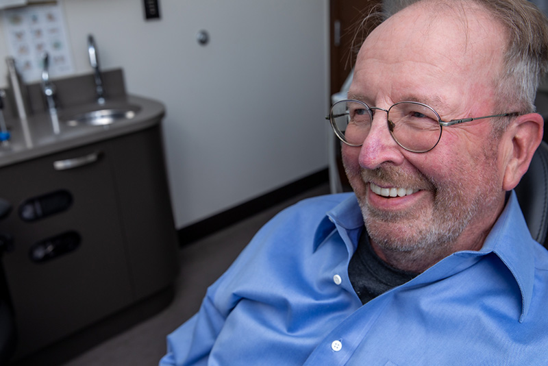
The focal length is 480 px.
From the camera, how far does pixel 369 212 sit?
97cm

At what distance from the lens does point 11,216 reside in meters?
1.72

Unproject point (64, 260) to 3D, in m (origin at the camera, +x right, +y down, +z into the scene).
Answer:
(-0.83, 0.31, 1.89)

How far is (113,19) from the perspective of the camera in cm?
233

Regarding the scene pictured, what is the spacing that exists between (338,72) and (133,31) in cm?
157

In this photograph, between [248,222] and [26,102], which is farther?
[248,222]

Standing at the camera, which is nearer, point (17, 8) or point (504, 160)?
point (504, 160)

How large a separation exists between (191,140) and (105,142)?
2.98 feet

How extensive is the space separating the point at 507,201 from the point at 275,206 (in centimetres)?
244

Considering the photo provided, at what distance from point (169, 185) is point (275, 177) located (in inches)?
40.0

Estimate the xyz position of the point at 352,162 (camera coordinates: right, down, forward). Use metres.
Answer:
(0.17, -0.04, 1.00)

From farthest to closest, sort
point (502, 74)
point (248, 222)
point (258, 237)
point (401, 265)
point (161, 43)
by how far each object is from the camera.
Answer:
point (248, 222) > point (161, 43) > point (258, 237) > point (401, 265) > point (502, 74)

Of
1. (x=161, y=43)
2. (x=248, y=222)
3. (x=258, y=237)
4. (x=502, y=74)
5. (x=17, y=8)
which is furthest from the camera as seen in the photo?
(x=248, y=222)

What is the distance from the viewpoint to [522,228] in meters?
0.94

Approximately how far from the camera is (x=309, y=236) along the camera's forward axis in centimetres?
119

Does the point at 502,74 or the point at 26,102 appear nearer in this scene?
the point at 502,74

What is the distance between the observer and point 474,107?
86 cm

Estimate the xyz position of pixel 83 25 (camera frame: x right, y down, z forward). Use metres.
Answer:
(-0.90, -0.74, 2.25)

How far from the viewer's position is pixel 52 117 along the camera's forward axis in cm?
211

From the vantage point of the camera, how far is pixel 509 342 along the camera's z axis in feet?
2.60

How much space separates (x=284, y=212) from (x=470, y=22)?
2.11ft

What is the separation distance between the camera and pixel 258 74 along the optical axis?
3014 mm

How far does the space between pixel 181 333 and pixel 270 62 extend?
2.17 metres
